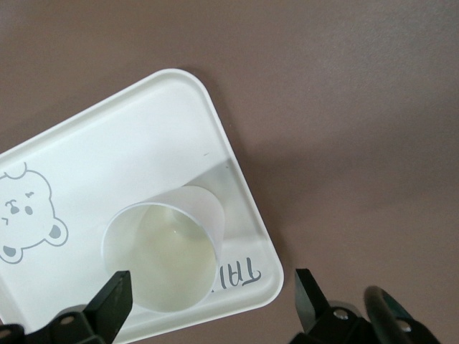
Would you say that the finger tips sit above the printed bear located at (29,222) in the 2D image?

No.

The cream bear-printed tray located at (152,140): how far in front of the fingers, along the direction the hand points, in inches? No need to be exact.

~4 inches.

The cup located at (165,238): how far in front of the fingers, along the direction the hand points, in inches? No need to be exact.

~3 inches.

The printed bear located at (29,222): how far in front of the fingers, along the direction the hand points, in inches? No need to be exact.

~5 inches.

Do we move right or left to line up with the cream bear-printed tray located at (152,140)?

Left.

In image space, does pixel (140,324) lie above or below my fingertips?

Below.

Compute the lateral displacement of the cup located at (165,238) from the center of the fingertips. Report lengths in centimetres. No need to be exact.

Left: 5 centimetres.

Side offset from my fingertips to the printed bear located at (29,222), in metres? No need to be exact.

Left: 0.19 metres.

